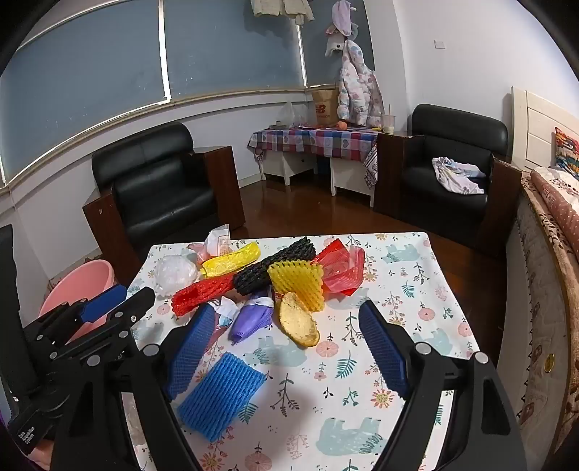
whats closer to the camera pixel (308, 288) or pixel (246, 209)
Pixel (308, 288) is nearer.

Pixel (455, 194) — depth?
Looks like 90 centimeters.

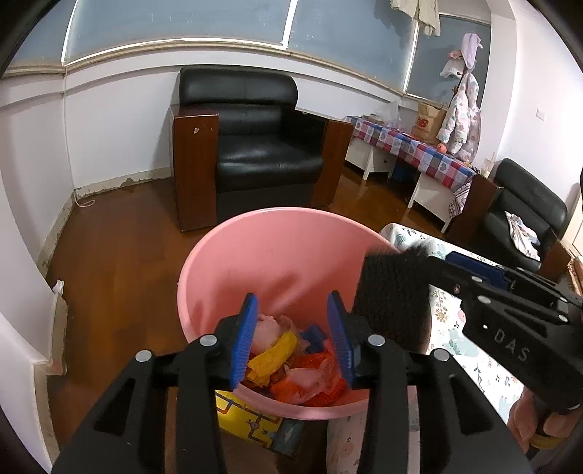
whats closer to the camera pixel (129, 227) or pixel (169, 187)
Pixel (129, 227) is nearer.

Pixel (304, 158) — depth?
Looks like 107 centimeters.

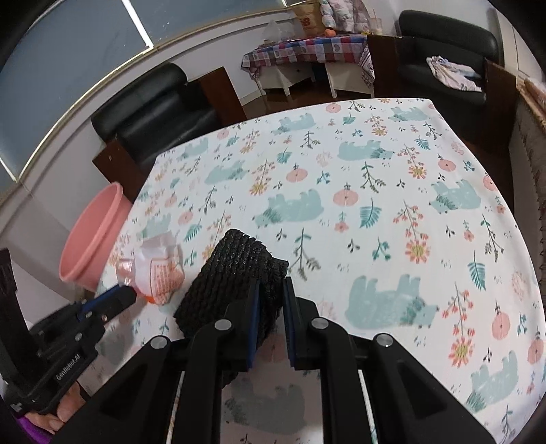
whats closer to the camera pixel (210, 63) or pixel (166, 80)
Pixel (166, 80) is nearer.

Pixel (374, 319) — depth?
Looks like 12 centimeters.

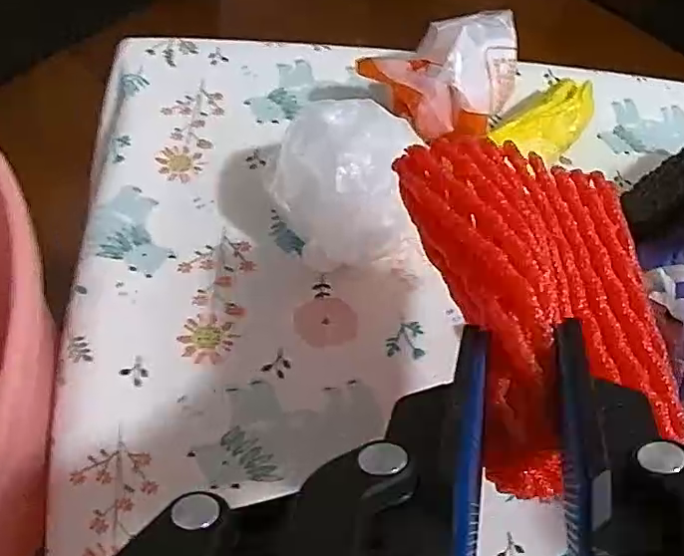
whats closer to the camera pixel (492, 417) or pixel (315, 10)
Pixel (492, 417) is nearer.

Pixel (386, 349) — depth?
Looks like 22 centimeters.

